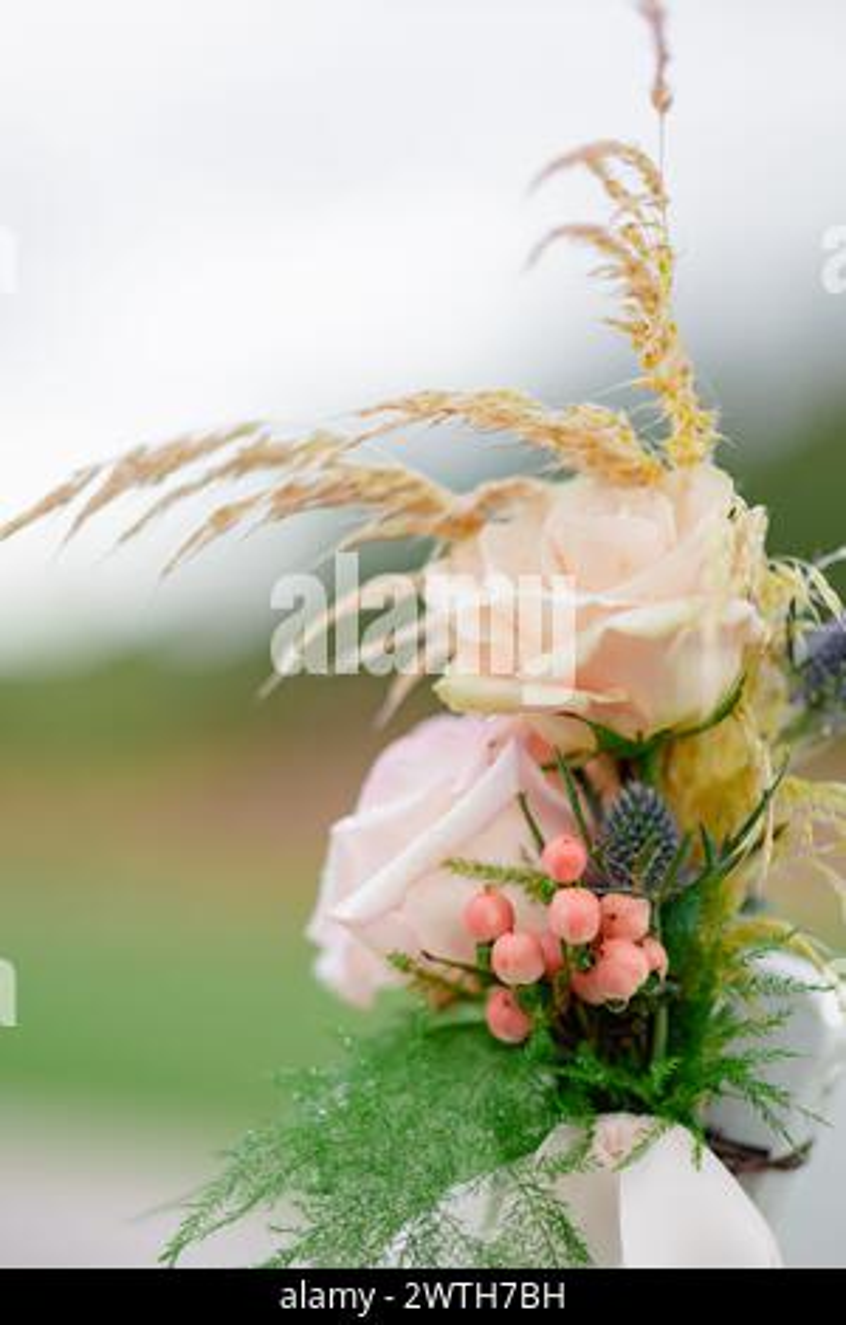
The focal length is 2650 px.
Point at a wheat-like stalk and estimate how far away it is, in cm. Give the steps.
Location: (641, 286)
Opposite edges: (599, 142), (697, 463)
Apparent size = √((697 - 599)² + (463 - 142)²) = 336 px
Physical size ≈ 6.9 cm
Distance from the camera = focal length × physical size / apparent size = 2650 × 6.9 / 336 = 54.4 cm
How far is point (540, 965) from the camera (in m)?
0.547
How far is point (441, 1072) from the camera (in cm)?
57.2
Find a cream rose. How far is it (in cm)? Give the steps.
Location: (613, 604)
Opposite edges: (441, 680), (762, 542)
Apparent size = √((762 - 441)² + (680 - 542)²) = 349 px
Physical size ≈ 7.3 cm
Distance from the camera = focal length × physical size / apparent size = 2650 × 7.3 / 349 = 55.4 cm
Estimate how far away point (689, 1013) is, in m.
0.564
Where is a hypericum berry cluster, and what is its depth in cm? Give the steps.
Location: (565, 943)
Opposite edges: (492, 962), (650, 920)
Apparent size = √((650 - 492)² + (962 - 920)²) = 163 px
Physical size ≈ 3.3 cm
Distance from the camera = focal length × physical size / apparent size = 2650 × 3.3 / 163 = 53.7 cm
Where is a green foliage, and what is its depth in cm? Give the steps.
Location: (393, 1151)
Opposite edges: (170, 1244), (559, 1103)
Apparent size = √((559 - 170)² + (1244 - 1103)²) = 414 px
Physical size ≈ 8.6 cm
Distance from the camera = focal length × physical size / apparent size = 2650 × 8.6 / 414 = 55.0 cm
